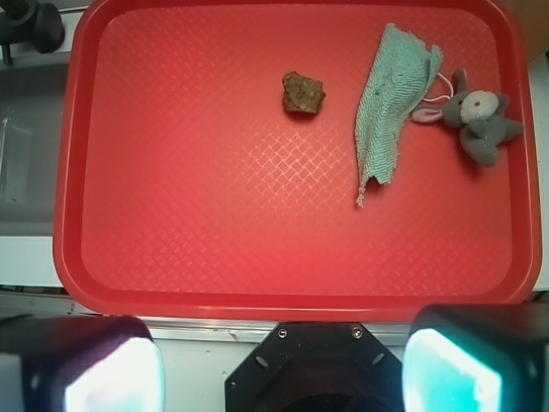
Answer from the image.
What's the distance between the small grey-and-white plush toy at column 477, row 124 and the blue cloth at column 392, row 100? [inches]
2.6in.
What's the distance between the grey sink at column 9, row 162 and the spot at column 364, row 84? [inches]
13.5in.
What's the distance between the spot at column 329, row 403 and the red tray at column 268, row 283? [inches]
4.2in.
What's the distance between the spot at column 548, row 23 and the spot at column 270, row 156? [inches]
9.6in.
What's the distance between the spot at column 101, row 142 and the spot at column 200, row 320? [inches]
7.0in.
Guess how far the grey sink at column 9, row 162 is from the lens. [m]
0.308m.
